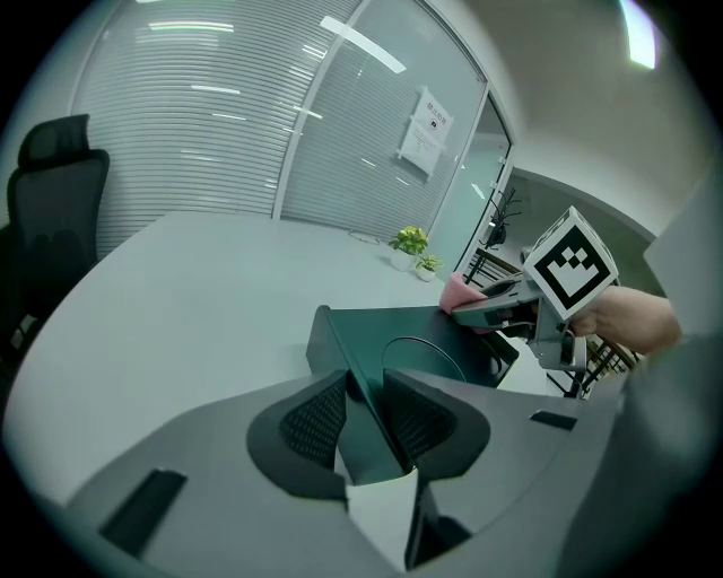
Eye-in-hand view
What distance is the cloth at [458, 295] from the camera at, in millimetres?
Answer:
211
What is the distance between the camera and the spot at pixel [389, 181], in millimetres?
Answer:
858
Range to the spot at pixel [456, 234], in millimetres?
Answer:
1618
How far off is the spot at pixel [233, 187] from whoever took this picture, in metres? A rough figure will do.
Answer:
0.52
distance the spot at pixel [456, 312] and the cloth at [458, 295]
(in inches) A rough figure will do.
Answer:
1
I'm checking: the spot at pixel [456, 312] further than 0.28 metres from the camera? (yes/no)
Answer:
no
